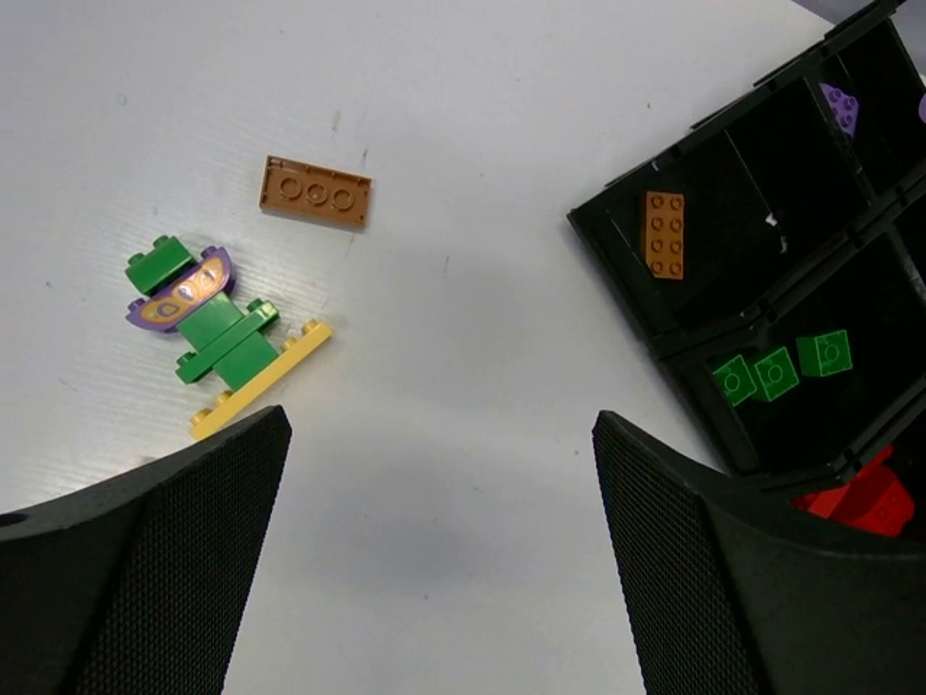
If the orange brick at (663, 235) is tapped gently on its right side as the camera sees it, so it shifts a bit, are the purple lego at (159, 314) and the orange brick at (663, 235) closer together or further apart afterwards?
closer together
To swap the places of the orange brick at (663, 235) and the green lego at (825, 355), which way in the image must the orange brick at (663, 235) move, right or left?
right
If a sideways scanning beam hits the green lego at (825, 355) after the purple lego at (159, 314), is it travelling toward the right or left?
right
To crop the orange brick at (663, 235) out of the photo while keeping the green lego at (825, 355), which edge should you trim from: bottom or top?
top
